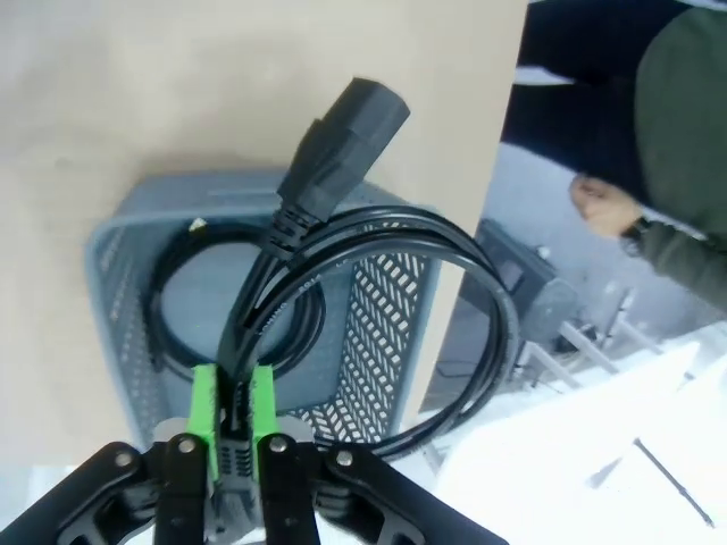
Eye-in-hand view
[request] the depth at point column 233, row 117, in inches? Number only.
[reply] 12.1
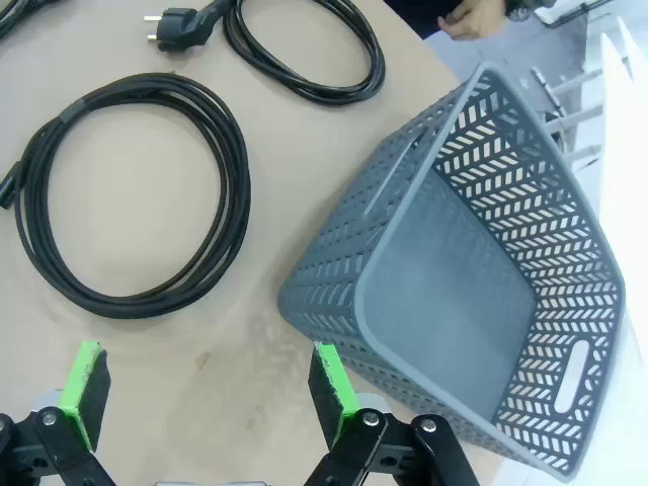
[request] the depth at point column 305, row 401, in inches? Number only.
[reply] 9.5
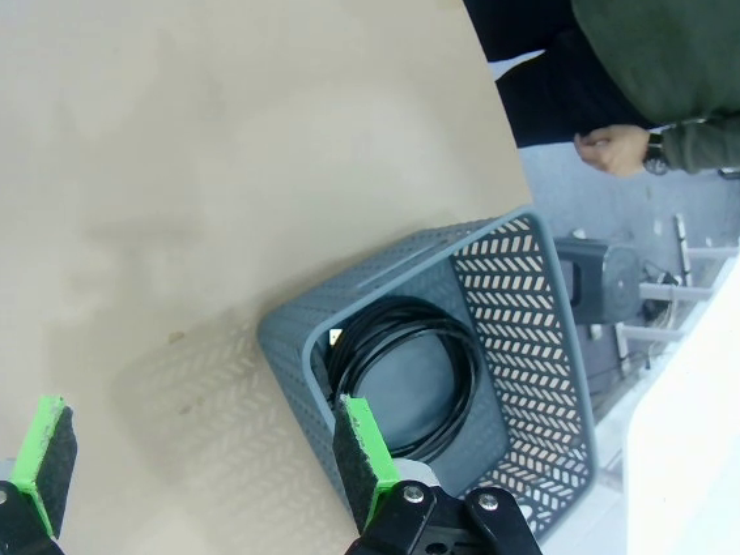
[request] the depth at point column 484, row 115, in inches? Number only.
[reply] 14.9
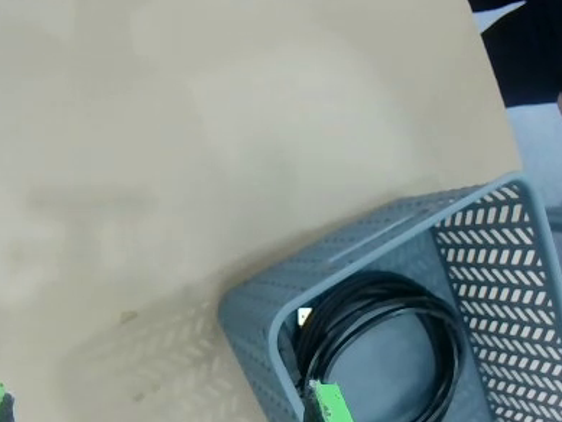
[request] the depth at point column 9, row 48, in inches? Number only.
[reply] 14.1
